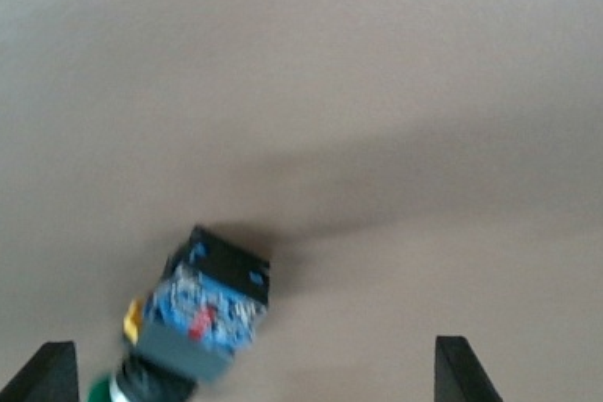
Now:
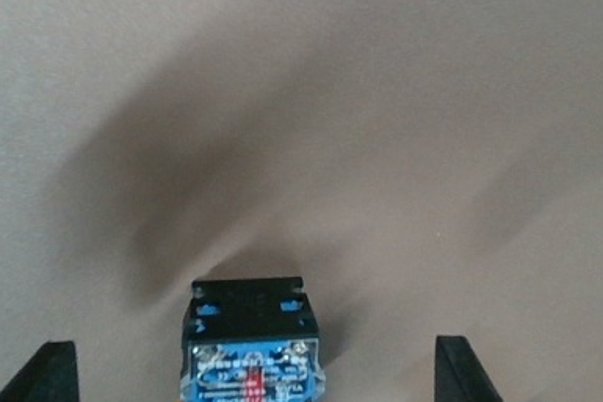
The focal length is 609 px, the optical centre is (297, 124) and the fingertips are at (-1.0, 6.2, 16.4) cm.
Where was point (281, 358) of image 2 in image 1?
[233, 309]
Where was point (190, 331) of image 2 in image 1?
[183, 255]
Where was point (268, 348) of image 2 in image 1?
[229, 296]
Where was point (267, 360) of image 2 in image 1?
[224, 305]
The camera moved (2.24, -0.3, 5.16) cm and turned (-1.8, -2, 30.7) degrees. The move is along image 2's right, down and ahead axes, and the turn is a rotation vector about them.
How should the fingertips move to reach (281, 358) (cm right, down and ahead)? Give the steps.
In image 1: (233, 309)
Lens distortion: small
Corrected for the turn = (233, 309) rotated by (1.8, 2, -30.7) degrees = (351, 290)
Parallax in x = 351 - 281 = 70 px
Pixels from centre = 351 - 297 = 54 px
Depth = (focal length * move right - pixels from centre * move ahead) / parallax = (609 * 2.24 - 54 * 5.16) / 70 = (1364.16 - 278.64) / 70 = 1085.52 / 70 = 15.5 cm
Right of the camera = (x - centre x) * depth / focal length = (281 - 297) * 15.5 / 609 = -0.4 cm
Down from the camera = (y - centre y) * depth / focal length = (358 - 124) * 15.5 / 609 = 6.0 cm
Offset = (right, down, depth) - fingertips = (-0.4, 6.0, 15.5) - (-1.0, 6.2, 16.4) = (0.6, -0.2, -0.9) cm
Between the fingers? yes
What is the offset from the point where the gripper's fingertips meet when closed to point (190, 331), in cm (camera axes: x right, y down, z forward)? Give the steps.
In image 1: (183, 255)
Lens distortion: small
Corrected for the turn = (183, 255) rotated by (1.8, 2, -30.7) degrees = (281, 269)
Parallax in x = 281 - 190 = 91 px
Pixels from centre = 281 - 297 = -16 px
Depth = (focal length * move right - pixels from centre * move ahead) / parallax = (609 * 2.24 - (-16) * 5.16) / 91 = (1364.16 - (-82.56)) / 91 = 1446.72 / 91 = 15.9 cm
Right of the camera = (x - centre x) * depth / focal length = (190 - 297) * 15.9 / 609 = -2.8 cm
Down from the camera = (y - centre y) * depth / focal length = (331 - 124) * 15.9 / 609 = 5.4 cm
Offset = (right, down, depth) - fingertips = (-2.8, 5.4, 15.9) - (-1.0, 6.2, 16.4) = (-1.8, -0.8, -0.5) cm
Between the fingers? yes
